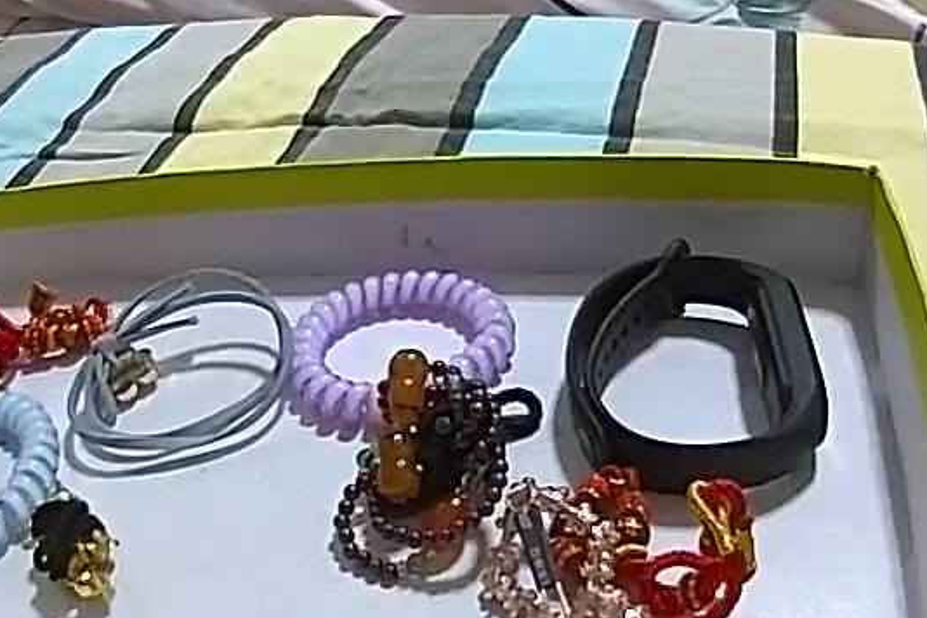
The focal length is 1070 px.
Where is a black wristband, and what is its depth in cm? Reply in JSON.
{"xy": [632, 299], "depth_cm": 23.5}
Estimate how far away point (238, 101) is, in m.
0.363
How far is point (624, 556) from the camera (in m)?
0.195
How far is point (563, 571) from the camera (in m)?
0.197
